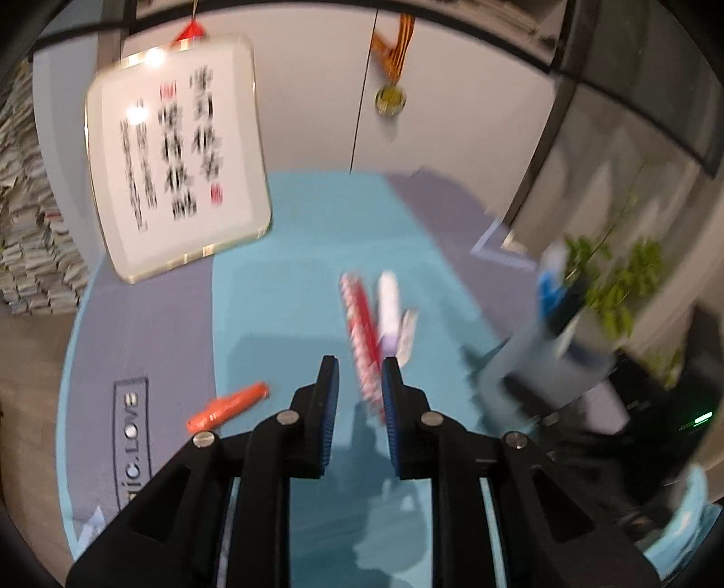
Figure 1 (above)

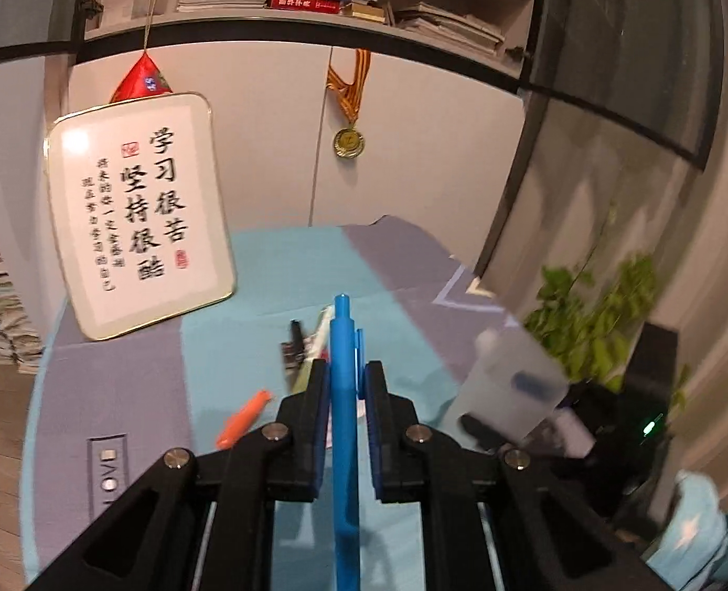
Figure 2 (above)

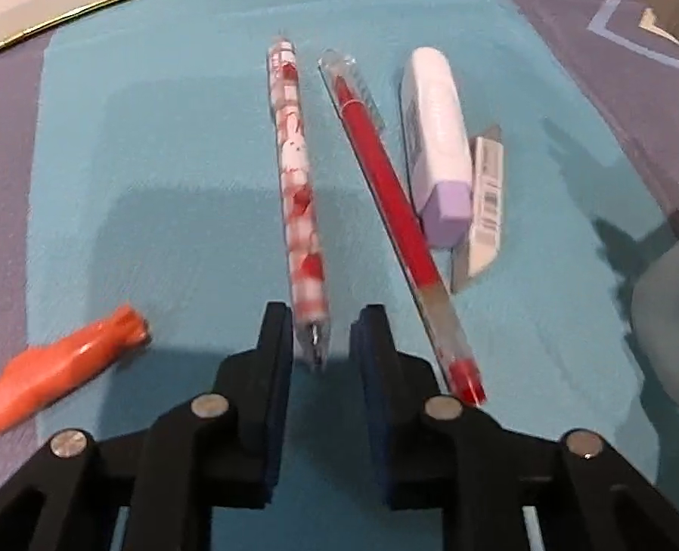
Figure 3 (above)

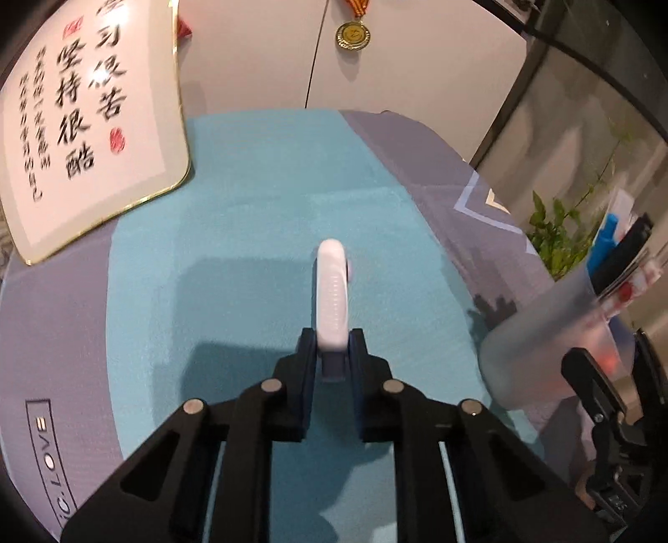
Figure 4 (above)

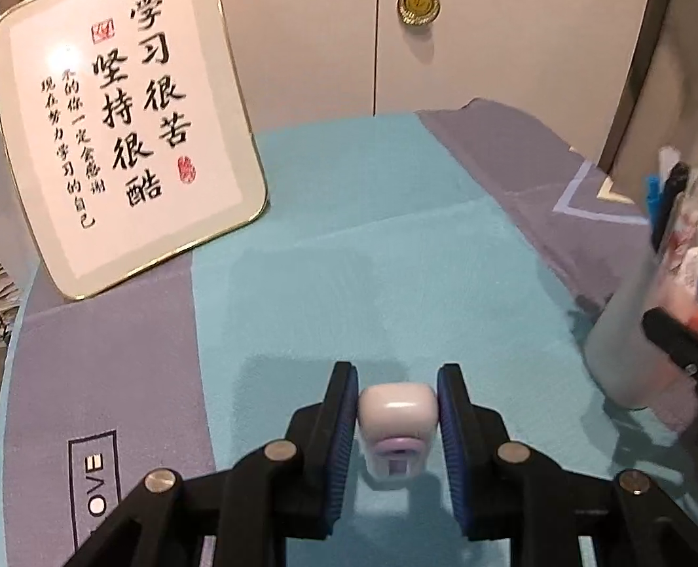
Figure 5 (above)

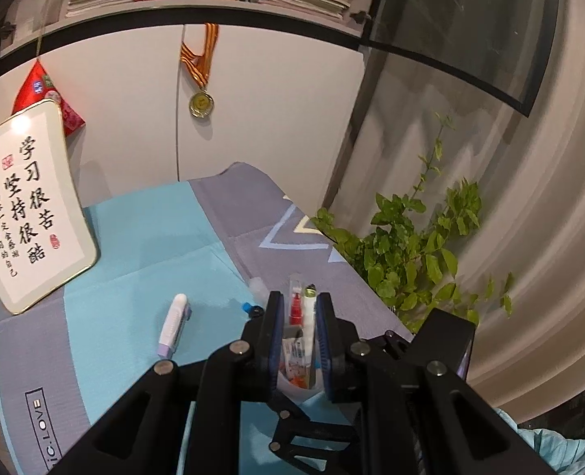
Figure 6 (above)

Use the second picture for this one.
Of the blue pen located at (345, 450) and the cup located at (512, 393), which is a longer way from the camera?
The cup is the more distant one.
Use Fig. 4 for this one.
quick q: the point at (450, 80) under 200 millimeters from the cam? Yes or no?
no
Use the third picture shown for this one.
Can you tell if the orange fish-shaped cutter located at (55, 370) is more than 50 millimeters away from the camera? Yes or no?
yes
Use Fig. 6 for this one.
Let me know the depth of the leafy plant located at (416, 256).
It's about 604 millimeters away.
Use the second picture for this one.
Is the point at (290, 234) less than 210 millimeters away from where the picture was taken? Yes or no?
no
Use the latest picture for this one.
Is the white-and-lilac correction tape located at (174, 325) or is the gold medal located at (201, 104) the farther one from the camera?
The gold medal, I'd say.
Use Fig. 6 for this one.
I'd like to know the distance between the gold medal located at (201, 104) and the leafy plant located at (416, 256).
660 millimeters
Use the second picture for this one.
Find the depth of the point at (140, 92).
Roughly 332 millimeters.
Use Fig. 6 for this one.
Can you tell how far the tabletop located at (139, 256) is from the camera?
The depth is 303 millimeters.
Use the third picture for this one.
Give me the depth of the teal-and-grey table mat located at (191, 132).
Somewhere near 159 millimeters.
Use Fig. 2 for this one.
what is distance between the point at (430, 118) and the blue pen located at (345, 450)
About 704 millimeters, straight-line.
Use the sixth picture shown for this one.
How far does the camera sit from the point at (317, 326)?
Around 100 millimeters.
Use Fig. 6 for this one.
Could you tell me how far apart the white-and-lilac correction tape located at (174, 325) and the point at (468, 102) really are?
Around 770 millimeters, point to point.
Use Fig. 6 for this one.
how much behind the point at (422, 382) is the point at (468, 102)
Just about 402 millimeters.
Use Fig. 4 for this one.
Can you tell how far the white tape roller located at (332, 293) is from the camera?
Maybe 129 millimeters.
